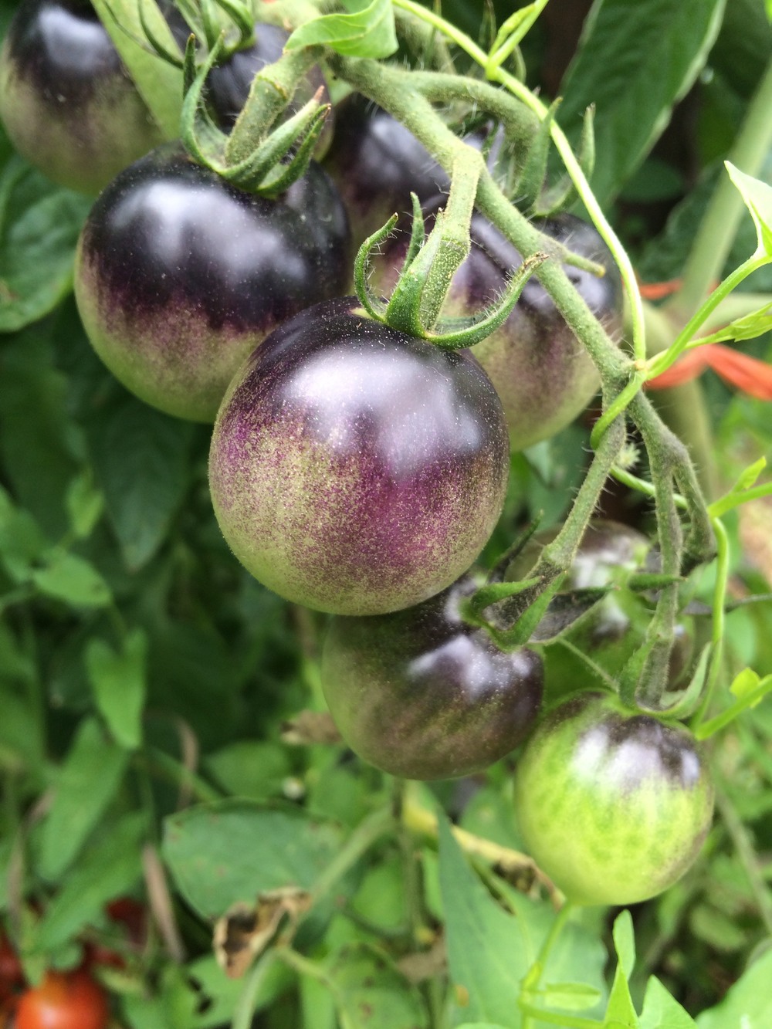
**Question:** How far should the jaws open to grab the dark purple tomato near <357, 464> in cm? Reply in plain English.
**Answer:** The dark purple tomato near <357, 464> measures 4.3 centimeters across.

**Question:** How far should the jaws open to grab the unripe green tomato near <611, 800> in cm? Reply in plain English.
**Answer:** The unripe green tomato near <611, 800> measures 3.2 centimeters across.

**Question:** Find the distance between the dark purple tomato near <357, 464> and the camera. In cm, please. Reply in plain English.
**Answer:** Seen from the camera, the dark purple tomato near <357, 464> lies at a depth of 18.8 centimeters.

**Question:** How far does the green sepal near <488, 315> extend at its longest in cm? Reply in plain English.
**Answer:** From one end to the other, the green sepal near <488, 315> is roughly 1.9 centimeters.

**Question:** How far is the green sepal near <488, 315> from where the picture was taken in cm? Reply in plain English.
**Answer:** From the viewpoint of this photo, the green sepal near <488, 315> is 20.4 centimeters away.

